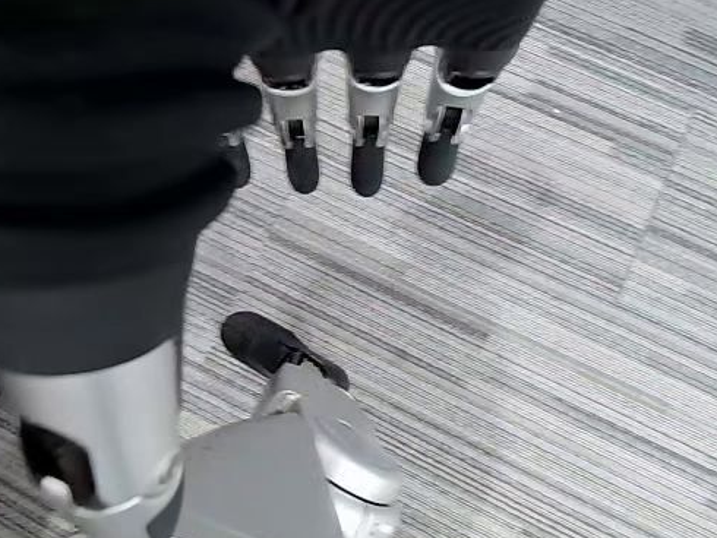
<question>farther from camera: pixel (201,521) than pixel (574,221)?</question>
<answer>No.</answer>
<question>Tell me the distance from the viewpoint to pixel (224,449). [mm] Leave out the unit.</question>
<answer>196</answer>
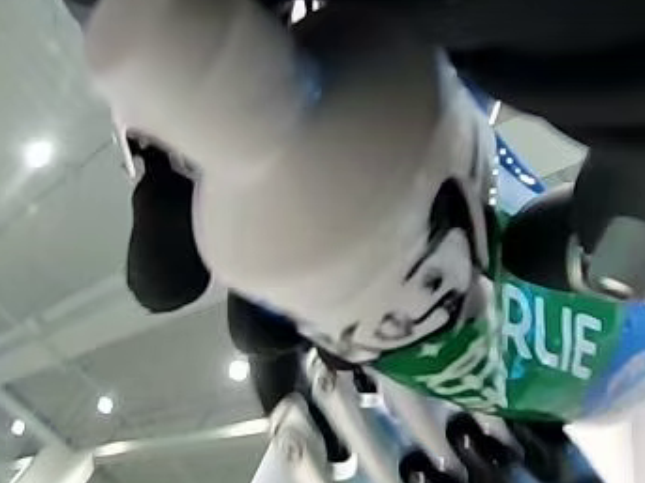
<question>farther from camera: pixel (559,451) than pixel (504,403)?</question>
<answer>Yes.</answer>
<question>Tell me the distance from the viewpoint to pixel (457,346). [mm] Leave out the unit.</question>
<answer>121</answer>
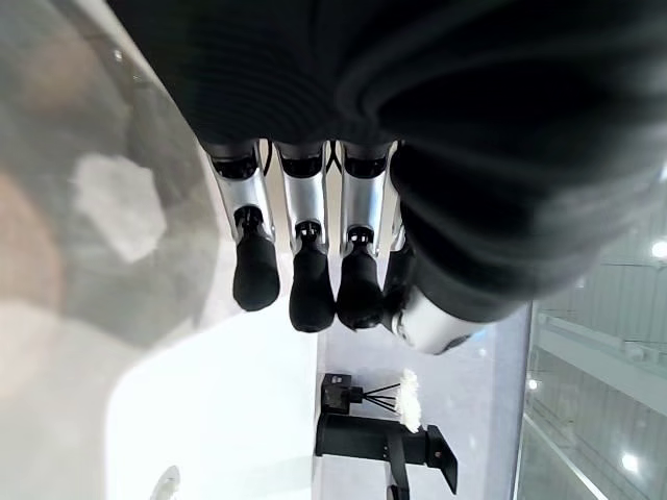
<question>farther from camera: pixel (247,303) than pixel (105,151)?</question>
<answer>Yes.</answer>
<question>Tell me the distance from the viewpoint to pixel (156,255). [mm] Leave out the unit.</question>
<answer>121</answer>
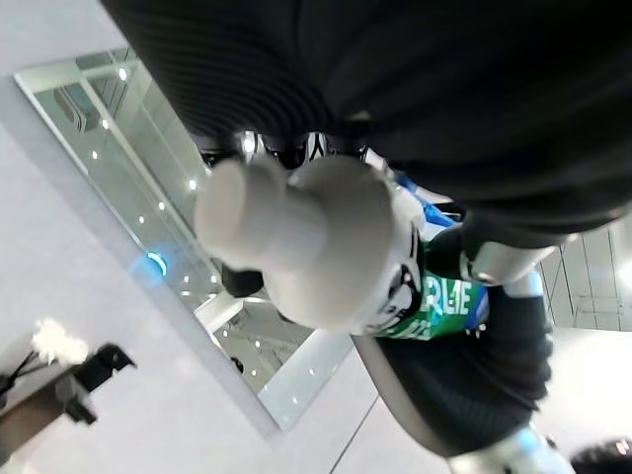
<question>farther from camera: pixel (39,315) than pixel (381,372)?</question>
<answer>Yes.</answer>
<question>Tell me the distance from the viewpoint to pixel (244,182). [mm] Leave out the unit.</question>
<answer>82</answer>
